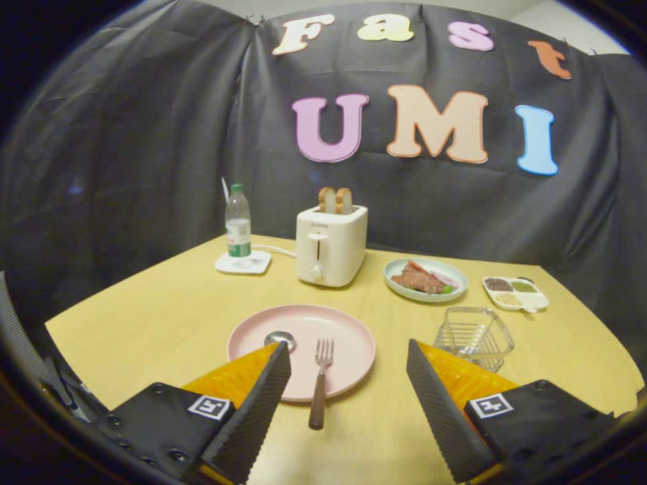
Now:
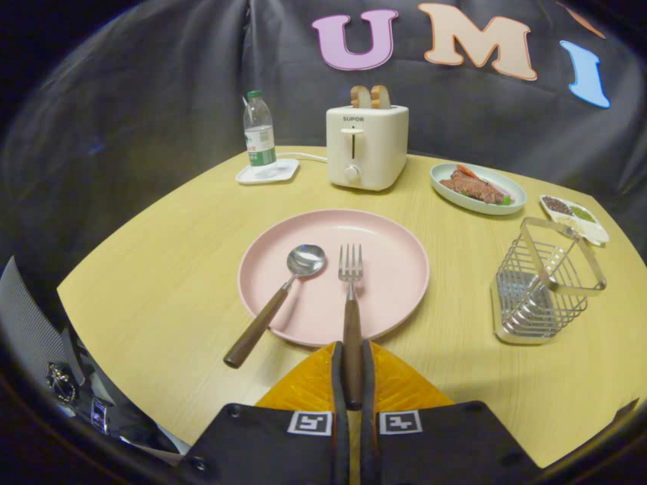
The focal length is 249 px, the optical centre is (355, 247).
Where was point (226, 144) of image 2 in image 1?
[207, 223]
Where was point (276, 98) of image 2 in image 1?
[254, 184]
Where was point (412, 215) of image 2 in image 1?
[366, 308]
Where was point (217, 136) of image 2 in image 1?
[199, 215]
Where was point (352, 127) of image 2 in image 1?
[317, 233]
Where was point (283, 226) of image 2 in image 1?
[257, 317]
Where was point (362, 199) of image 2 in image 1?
[325, 294]
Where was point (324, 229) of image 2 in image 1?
[292, 319]
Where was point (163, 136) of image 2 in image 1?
[150, 207]
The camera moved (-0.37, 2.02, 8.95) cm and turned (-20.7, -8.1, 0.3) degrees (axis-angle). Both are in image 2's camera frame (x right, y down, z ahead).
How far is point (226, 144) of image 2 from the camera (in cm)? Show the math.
In image 1: (207, 223)
Lens distortion: too large to triangulate
Depth by eye ≈ 76.3 cm
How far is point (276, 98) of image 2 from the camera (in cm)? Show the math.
In image 1: (254, 184)
Lens distortion: too large to triangulate
Depth by eye ≈ 74.8 cm
